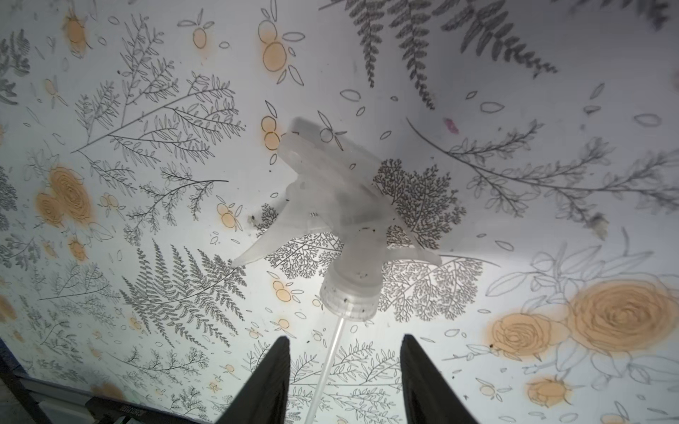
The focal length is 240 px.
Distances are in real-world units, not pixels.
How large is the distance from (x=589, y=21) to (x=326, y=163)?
0.349 ft

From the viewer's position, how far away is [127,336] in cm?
24.6

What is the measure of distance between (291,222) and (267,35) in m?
0.09

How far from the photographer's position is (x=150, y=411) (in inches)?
11.54

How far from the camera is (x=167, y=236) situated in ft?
0.58

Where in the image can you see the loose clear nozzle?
(341, 220)

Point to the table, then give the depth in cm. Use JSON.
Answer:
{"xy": [515, 110], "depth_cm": 9.3}

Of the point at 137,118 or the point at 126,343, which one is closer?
the point at 137,118

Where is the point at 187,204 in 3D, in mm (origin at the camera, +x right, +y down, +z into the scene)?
(-104, -6, 159)

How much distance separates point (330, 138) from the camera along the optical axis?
117 mm

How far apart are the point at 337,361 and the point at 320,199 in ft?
0.37

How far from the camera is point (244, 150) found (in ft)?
0.44

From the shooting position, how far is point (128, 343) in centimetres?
24.9

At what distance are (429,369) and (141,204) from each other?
8.10 inches

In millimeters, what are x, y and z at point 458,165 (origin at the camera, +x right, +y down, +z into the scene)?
(51, -20, 105)

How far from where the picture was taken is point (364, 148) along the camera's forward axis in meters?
0.11

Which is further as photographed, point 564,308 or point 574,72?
point 564,308

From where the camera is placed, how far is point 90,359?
0.29m

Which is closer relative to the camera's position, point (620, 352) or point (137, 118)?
point (620, 352)
